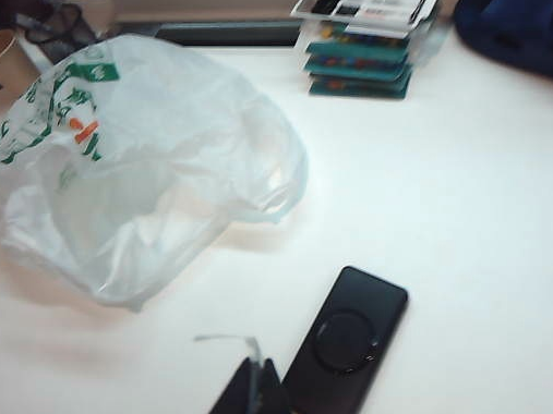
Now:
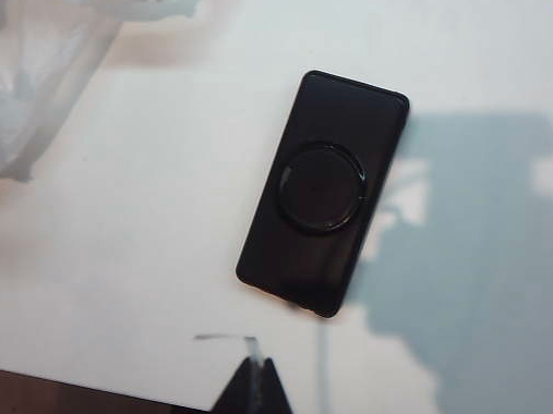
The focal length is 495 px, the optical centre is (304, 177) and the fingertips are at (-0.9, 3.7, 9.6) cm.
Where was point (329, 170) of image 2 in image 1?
[351, 329]
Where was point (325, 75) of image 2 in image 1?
[357, 270]
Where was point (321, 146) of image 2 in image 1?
[349, 312]
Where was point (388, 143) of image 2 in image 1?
[392, 317]
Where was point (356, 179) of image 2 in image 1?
[369, 338]
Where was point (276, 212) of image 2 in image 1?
[312, 353]
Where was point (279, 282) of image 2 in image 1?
[308, 406]
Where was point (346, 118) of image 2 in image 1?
[367, 297]
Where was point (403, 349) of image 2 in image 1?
out of view
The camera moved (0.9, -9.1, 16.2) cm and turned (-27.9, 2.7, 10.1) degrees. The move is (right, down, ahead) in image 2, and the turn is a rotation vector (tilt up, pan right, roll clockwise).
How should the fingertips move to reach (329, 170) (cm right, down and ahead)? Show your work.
Same point in image 1: (351, 329)
Lens distortion: small
With the camera's turn undone = (351, 329) rotated by (27.9, -2.7, -10.1) degrees = (330, 75)
Shift in y = 75 − 170 = -95 px
Pixels from centre = 75 − 177 = -102 px
Depth = (focal length × move down − pixels from centre × move ahead) / shift = (495 × (-9.1) − (-102) × 16.2) / (-95) = (-4504.5 − (-1652.4)) / (-95) = -2852.1 / (-95) = 30.0 cm
Right of the camera = (x − centre x) × depth / focal length = (329 − 304) × 30.0 / 495 = 1.5 cm
Down from the camera = (y − centre y) × depth / focal length = (170 − 177) × 30.0 / 495 = -0.4 cm
Offset = (right, down, depth) − fingertips = (1.5, -0.4, 30.0) − (-0.9, 3.7, 9.6) = (2.4, -4.1, 20.4) cm
If I closed now, would that point be between the fingertips? no
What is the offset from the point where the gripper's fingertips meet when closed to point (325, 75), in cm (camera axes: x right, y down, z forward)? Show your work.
Same point in image 1: (357, 270)
Lens distortion: small
With the camera's turn undone = (357, 270) rotated by (27.9, -2.7, -10.1) degrees = (328, 15)
Shift in y = 15 − 75 = -60 px
Pixels from centre = 15 − 177 = -162 px
Depth = (focal length × move down − pixels from centre × move ahead) / shift = (495 × (-9.1) − (-162) × 16.2) / (-60) = (-4504.5 − (-2624.4)) / (-60) = -1880.1 / (-60) = 31.3 cm
Right of the camera = (x − centre x) × depth / focal length = (325 − 304) × 31.3 / 495 = 1.3 cm
Down from the camera = (y − centre y) × depth / focal length = (75 − 177) × 31.3 / 495 = -6.4 cm
Offset = (right, down, depth) − fingertips = (1.3, -6.4, 31.3) − (-0.9, 3.7, 9.6) = (2.2, -10.1, 21.7) cm
If I closed now, would that point be between the fingertips? no
